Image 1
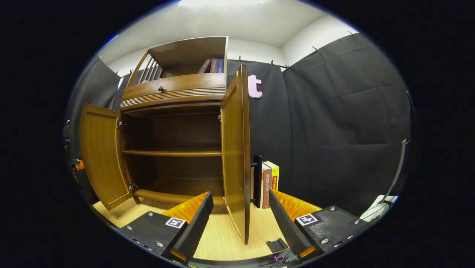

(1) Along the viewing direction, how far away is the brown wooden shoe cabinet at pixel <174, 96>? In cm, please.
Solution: 44.8
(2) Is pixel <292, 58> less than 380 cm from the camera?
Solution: Yes
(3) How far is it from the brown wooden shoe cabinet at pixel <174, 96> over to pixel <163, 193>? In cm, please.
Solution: 63.8
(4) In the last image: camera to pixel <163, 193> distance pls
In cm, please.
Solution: 54.9
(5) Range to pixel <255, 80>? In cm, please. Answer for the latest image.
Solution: 114.7
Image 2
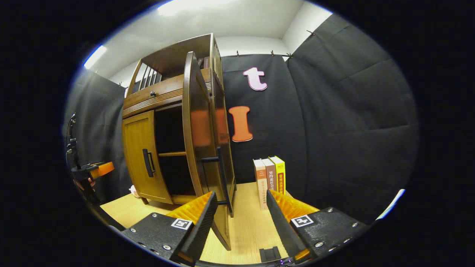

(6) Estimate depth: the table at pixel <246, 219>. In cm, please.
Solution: 43.0
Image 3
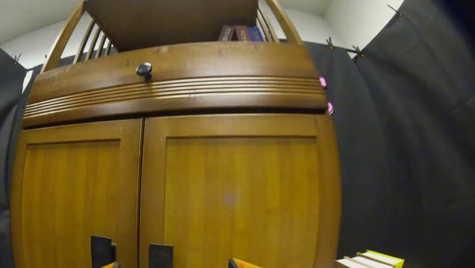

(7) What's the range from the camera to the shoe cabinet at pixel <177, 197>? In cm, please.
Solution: 27.5
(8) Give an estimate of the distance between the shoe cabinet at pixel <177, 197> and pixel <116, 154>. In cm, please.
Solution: 11.9
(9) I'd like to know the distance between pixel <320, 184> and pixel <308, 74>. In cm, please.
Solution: 21.1
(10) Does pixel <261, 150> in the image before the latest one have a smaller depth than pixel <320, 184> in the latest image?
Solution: No
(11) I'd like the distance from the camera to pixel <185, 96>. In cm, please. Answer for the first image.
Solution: 45.6
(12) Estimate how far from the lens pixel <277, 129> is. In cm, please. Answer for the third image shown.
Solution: 31.8
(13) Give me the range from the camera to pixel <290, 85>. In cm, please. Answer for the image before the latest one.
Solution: 105.8
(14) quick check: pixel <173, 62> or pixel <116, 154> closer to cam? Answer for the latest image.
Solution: pixel <116, 154>
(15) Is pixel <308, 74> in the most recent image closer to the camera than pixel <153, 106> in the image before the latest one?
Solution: Yes
